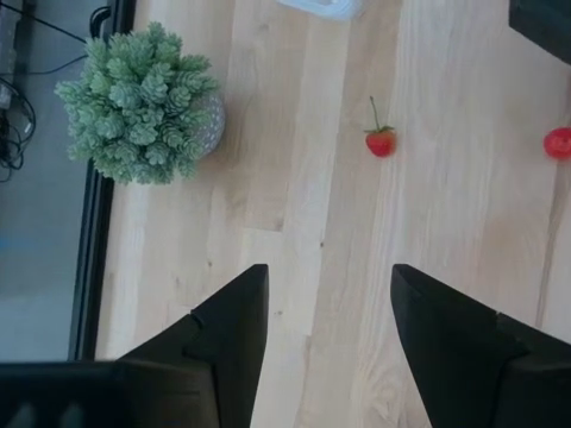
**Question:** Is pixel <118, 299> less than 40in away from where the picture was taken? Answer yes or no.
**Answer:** yes

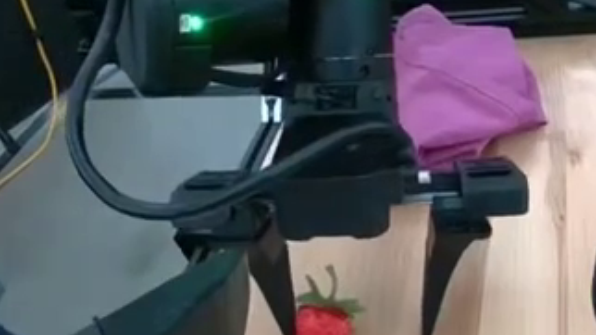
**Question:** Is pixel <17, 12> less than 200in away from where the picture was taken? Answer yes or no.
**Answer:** yes

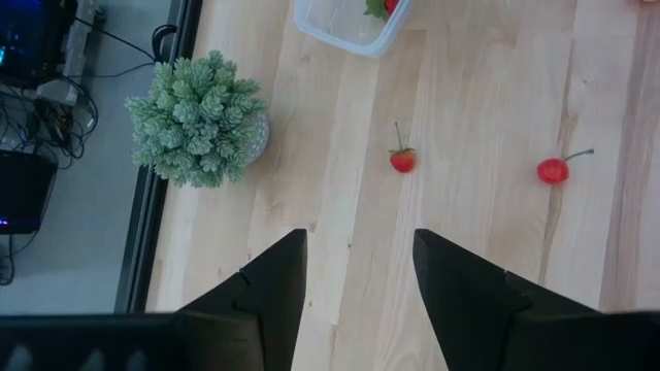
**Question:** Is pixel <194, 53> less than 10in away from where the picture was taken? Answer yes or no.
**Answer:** no

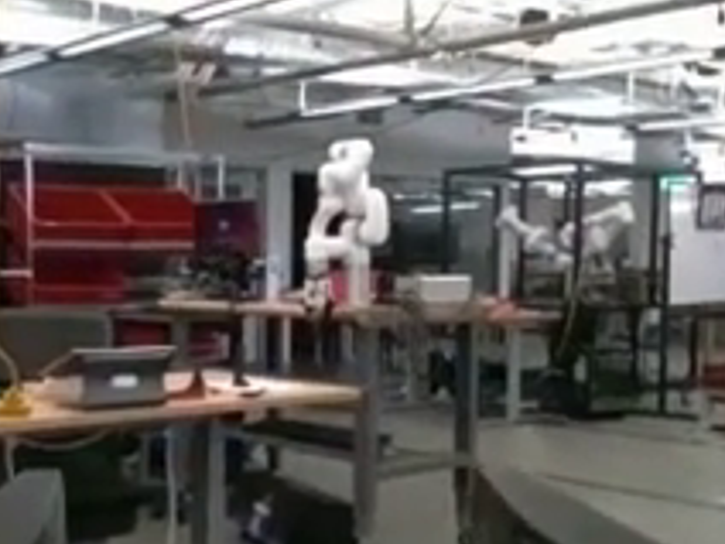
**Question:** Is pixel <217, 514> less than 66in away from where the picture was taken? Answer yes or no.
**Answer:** no

